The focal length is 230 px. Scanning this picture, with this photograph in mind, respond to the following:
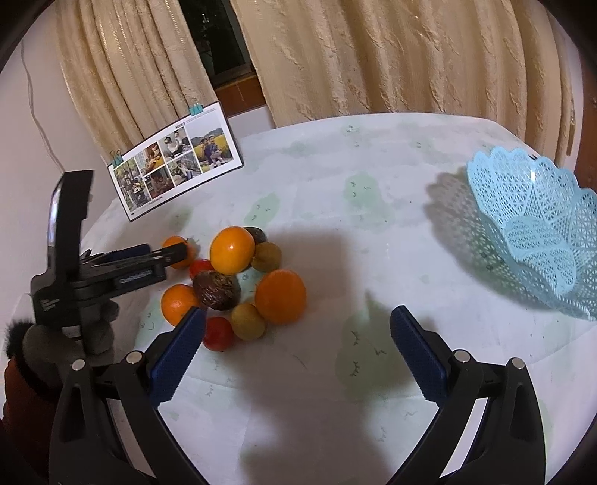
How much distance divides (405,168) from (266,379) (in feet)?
0.944

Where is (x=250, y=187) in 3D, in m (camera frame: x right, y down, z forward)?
(-0.070, -0.087, 0.339)

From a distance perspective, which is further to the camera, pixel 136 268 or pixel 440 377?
pixel 136 268

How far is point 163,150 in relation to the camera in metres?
0.377

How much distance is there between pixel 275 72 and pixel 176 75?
313mm

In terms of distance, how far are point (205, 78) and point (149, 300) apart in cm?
68.6

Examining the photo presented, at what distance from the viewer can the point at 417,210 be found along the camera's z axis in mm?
211

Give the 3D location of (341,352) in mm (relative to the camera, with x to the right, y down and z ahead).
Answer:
(30, 72, 140)

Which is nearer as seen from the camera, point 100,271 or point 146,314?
point 100,271

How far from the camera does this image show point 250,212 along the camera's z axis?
29.0 cm

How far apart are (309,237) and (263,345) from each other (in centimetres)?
11.3

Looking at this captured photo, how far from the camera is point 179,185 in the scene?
0.411 metres

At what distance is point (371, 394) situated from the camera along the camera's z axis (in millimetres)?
114

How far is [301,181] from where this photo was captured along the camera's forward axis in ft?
1.013

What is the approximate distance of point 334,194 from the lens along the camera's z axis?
266mm

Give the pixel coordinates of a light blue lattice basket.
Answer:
(537,231)

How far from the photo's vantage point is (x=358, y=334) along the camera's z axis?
0.145 meters
